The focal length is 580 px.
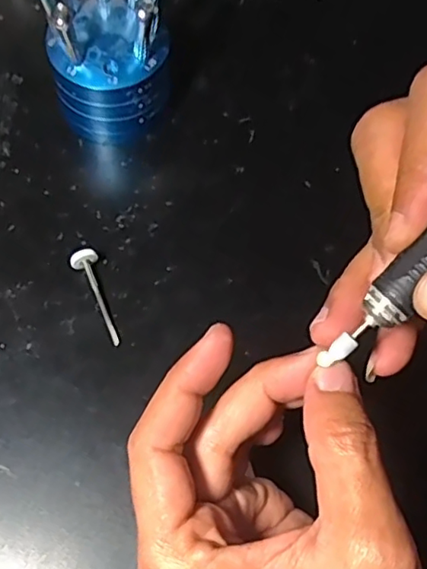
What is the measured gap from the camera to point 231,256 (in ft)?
0.980

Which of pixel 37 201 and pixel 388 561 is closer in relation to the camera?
pixel 388 561

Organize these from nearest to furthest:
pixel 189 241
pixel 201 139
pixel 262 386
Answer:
1. pixel 262 386
2. pixel 189 241
3. pixel 201 139

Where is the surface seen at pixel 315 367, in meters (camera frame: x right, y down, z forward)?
(0.033, 0.028, 0.190)

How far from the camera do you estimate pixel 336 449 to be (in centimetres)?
17.2

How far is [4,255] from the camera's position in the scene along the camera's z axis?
29.1 centimetres

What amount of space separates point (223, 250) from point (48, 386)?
0.109 m

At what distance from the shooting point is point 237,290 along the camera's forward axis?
11.45 inches

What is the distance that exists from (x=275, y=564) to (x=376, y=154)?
0.134 meters

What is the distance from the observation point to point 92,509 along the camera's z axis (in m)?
0.235

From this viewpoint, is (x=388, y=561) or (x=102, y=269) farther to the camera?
(x=102, y=269)

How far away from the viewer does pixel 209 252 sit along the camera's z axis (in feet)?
0.982

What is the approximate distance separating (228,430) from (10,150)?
206 mm

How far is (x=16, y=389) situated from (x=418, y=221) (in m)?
0.181

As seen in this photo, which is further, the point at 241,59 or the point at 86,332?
the point at 241,59

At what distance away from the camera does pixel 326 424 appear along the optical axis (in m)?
0.177

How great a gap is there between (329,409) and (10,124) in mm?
240

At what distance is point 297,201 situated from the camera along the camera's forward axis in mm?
316

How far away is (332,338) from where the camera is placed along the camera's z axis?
0.188 m

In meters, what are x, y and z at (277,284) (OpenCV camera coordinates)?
(0.031, 0.003, 0.294)

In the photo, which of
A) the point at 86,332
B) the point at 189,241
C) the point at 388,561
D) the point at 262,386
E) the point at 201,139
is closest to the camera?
the point at 388,561

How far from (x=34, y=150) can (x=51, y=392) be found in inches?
5.31

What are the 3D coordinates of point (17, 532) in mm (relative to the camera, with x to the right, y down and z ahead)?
(-83, 105, 226)
